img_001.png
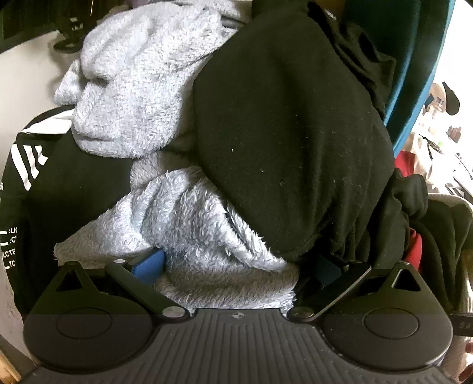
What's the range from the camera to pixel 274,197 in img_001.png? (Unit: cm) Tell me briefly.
Pixel 274,197 in img_001.png appears at a camera distance of 10.8cm.
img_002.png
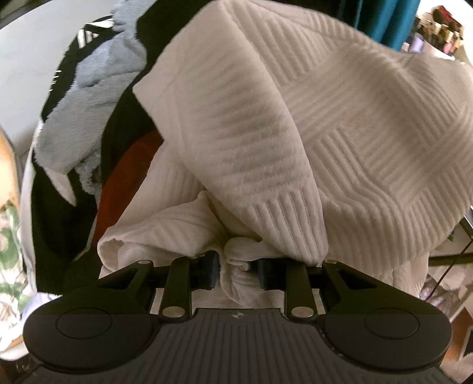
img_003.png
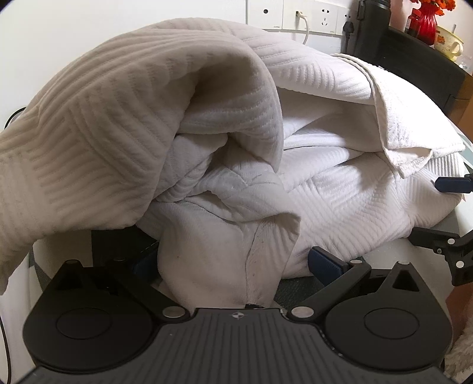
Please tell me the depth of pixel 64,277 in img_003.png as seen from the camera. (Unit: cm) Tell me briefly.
Pixel 64,277 in img_003.png sits 6.8cm from the camera.
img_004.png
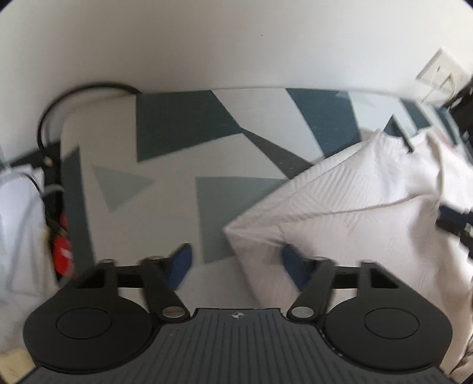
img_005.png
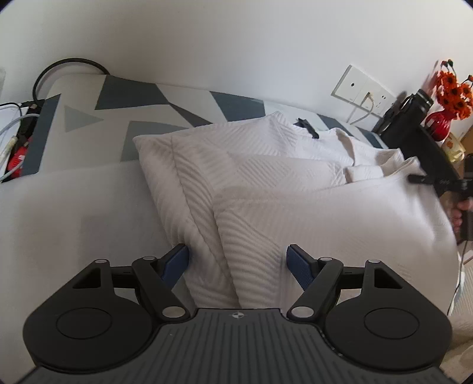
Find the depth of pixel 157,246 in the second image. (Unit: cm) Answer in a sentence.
Pixel 157,246 in the second image lies at roughly 10.1cm from the camera.
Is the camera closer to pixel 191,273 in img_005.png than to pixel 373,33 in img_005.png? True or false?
true
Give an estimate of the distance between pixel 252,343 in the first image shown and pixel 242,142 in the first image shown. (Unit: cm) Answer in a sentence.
Measured in 3D, the distance from pixel 252,343 in the first image shown to pixel 242,142 in the first image shown is 9.3cm.
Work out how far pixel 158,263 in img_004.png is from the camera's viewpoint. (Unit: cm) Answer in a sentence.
The camera sees pixel 158,263 in img_004.png at a depth of 9.5cm.
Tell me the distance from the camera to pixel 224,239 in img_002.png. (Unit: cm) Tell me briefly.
Pixel 224,239 in img_002.png appears at a camera distance of 11.3cm.
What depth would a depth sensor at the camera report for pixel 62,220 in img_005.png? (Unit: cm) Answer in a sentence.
The camera sees pixel 62,220 in img_005.png at a depth of 14.4cm.
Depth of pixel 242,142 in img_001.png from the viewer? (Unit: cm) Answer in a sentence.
Looking through the camera, pixel 242,142 in img_001.png is about 11.3cm away.
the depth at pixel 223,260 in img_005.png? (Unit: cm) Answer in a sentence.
Along the camera's viewing axis, pixel 223,260 in img_005.png is 13.7cm out.
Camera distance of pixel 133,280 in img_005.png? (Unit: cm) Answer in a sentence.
Pixel 133,280 in img_005.png has a depth from the camera of 8.3cm.
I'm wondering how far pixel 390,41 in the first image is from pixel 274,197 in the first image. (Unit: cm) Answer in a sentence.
distance from pixel 274,197 in the first image to pixel 390,41 in the first image is roughly 28.6cm
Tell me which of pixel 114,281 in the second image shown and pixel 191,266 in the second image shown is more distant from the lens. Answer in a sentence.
For pixel 114,281 in the second image shown versus pixel 191,266 in the second image shown, the deeper object is pixel 191,266 in the second image shown.
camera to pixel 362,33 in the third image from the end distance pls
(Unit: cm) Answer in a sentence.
The distance from the camera to pixel 362,33 in the third image from the end is 41.7cm.
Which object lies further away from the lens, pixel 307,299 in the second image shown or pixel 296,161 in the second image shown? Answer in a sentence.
Between pixel 307,299 in the second image shown and pixel 296,161 in the second image shown, the object deeper in the scene is pixel 296,161 in the second image shown.
